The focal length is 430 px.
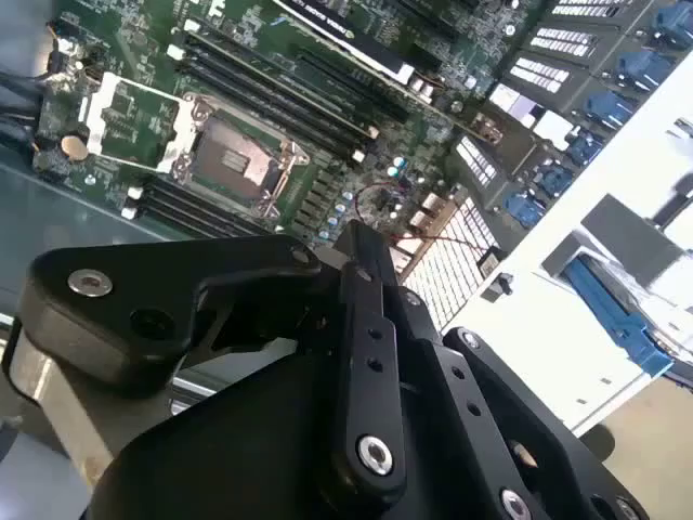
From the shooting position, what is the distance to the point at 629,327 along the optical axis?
0.959ft

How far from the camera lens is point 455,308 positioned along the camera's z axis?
24.0cm

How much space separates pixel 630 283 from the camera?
0.397 metres

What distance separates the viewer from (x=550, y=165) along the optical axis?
0.227m

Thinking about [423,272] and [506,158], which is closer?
[506,158]

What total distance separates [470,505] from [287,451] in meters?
0.029

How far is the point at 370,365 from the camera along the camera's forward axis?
83 mm

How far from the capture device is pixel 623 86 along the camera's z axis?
203 mm

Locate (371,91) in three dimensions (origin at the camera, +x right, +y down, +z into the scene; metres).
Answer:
(0.019, -0.123, 0.313)

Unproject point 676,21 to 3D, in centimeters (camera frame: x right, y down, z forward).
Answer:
(14.1, -10.2, 18.2)

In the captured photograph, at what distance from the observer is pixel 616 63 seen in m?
0.202

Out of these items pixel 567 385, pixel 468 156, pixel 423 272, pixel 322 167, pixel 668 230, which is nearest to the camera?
pixel 468 156

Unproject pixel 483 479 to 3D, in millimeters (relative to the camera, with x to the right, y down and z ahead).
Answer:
(21, 34, 65)

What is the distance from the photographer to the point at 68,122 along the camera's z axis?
1.070 ft

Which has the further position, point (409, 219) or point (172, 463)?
point (409, 219)

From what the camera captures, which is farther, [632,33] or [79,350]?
[632,33]

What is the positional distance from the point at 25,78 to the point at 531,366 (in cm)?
55.2

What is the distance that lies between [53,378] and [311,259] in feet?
0.199

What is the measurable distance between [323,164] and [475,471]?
29.8cm

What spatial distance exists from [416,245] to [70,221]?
274 mm

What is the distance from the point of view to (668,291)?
257mm

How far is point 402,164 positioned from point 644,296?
0.297 m

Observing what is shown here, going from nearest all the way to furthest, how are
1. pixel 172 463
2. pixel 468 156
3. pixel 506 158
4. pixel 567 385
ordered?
1. pixel 172 463
2. pixel 506 158
3. pixel 468 156
4. pixel 567 385
